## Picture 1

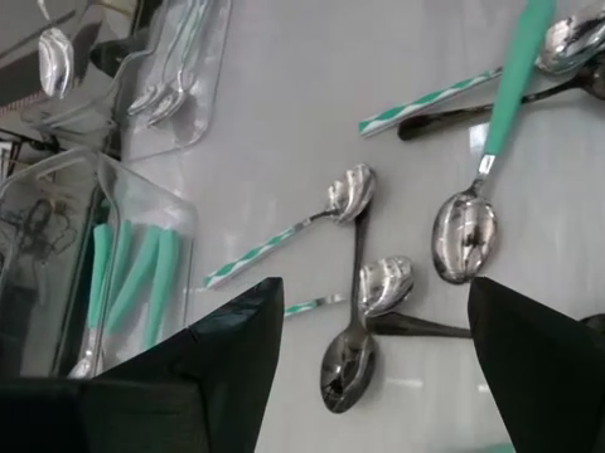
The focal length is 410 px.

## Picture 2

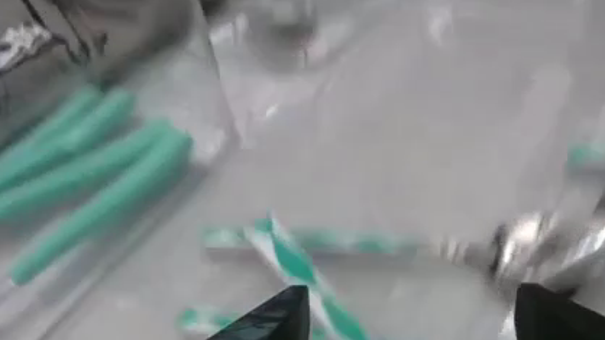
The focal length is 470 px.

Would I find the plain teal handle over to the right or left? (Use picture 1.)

right

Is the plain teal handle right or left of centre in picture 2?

left

